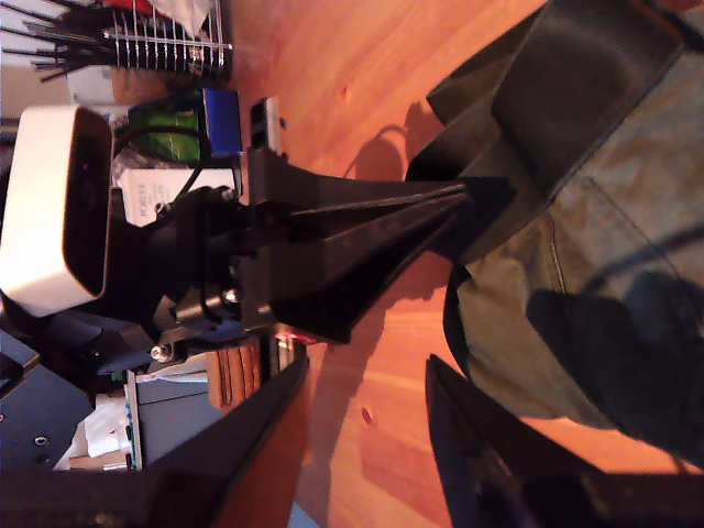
**Guess how far the surface at (x=477, y=251) is from the lens. Report lengths in cm. Just the number.**
24.2

**Find the distance between the surface at (x=458, y=297) and the camera. Report lengths in cm. Just the number.**
27.9

**Can you tell how far the surface at (x=238, y=25) is from the camera? Report lengths in cm. Just the number.**
68.9

